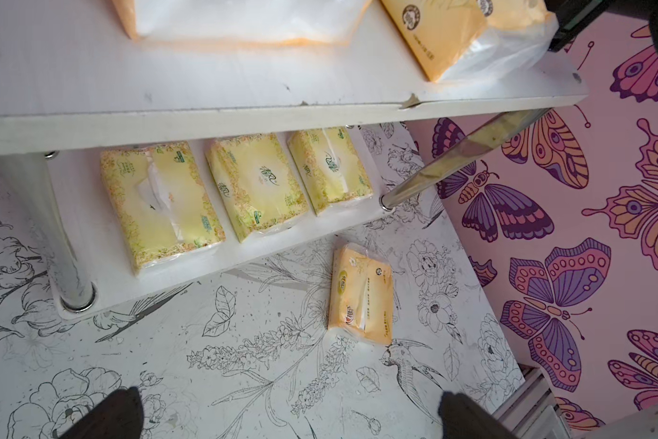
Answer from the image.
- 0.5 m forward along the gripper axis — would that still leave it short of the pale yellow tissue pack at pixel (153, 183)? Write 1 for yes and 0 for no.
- 0
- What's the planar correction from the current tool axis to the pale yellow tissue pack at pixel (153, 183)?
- Left: 0.144 m; down: 0.022 m.
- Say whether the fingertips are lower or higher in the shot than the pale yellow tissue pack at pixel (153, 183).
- Lower.
